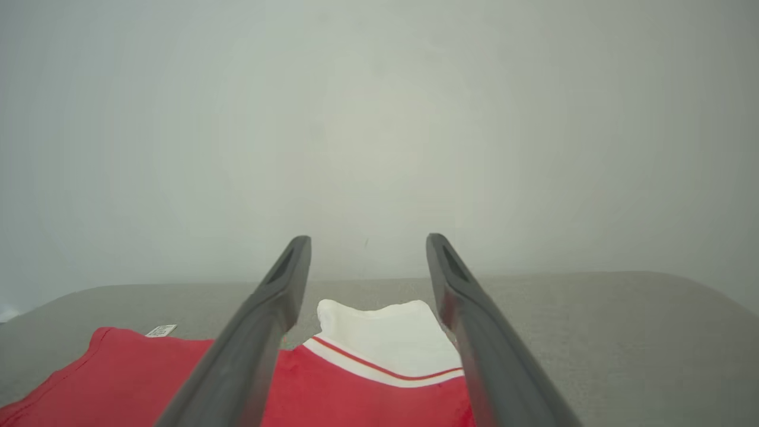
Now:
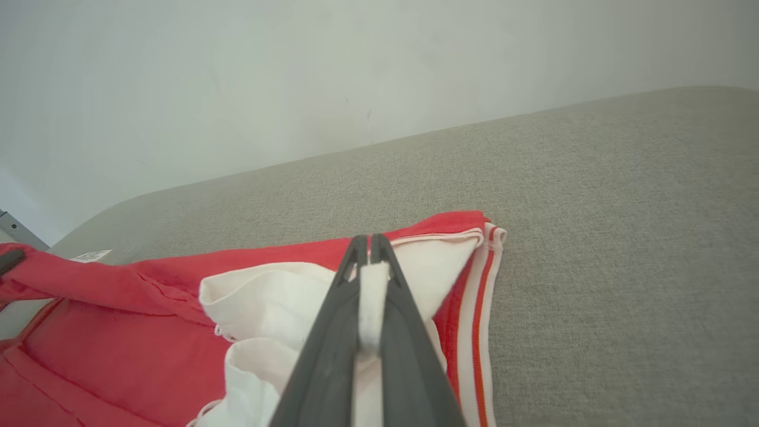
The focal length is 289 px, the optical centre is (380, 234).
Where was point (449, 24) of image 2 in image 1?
[448, 189]
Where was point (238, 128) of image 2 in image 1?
[238, 233]
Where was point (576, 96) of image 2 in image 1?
[549, 260]
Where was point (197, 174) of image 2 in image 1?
[182, 265]
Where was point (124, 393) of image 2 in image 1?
out of view
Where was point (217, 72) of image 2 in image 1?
[234, 184]
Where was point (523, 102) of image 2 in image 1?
[504, 258]
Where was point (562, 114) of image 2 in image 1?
[543, 291]
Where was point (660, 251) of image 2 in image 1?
out of view
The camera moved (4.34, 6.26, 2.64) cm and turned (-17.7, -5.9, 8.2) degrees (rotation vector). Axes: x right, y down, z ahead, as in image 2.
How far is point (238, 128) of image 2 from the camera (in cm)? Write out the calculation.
Match in image 1: (238, 233)
Lens distortion: small
Without the rotation = (238, 233) rotated by (17.7, 5.9, -8.2) degrees = (264, 162)
Parallax in y = 162 − 128 = 34 px
Pixels from centre = 162 − 234 = -72 px
Depth = (focal length × move down − pixels from centre × move ahead) / parallax = (289 × 6.26 − (-72) × 2.64) / 34 = (1809.14 − (-190.08)) / 34 = 1999.22 / 34 = 58.8 cm
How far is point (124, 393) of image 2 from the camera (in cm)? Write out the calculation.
Match in image 1: out of view, so can't triangulate
Depth by eye ≈ 17.4 cm
